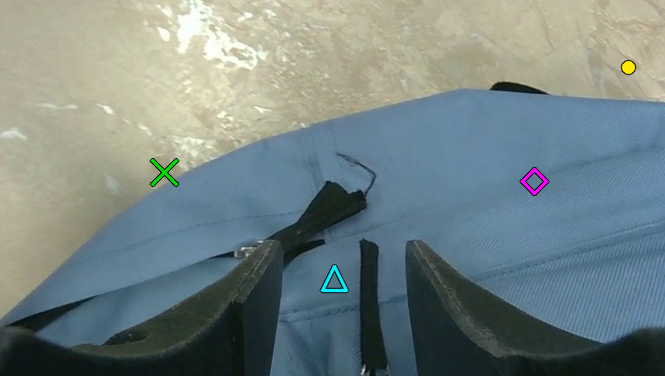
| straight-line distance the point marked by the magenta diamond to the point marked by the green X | 0.194 meters |
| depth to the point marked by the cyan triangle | 0.185 meters |
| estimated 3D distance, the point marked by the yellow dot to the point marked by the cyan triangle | 0.243 meters |
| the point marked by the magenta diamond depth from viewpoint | 0.200 meters |
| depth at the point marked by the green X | 0.264 meters |
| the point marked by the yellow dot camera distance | 0.289 meters |
